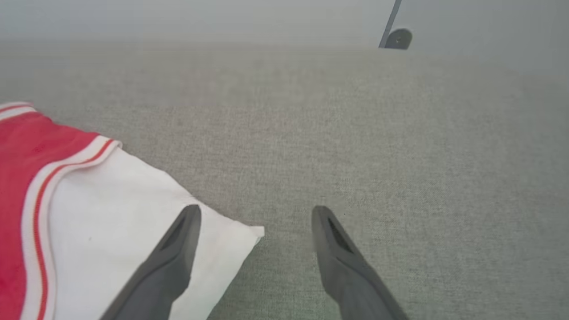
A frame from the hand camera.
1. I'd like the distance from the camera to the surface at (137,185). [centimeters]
15.9 cm
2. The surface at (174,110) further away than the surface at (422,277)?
Yes
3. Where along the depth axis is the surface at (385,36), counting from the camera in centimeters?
51.5 cm
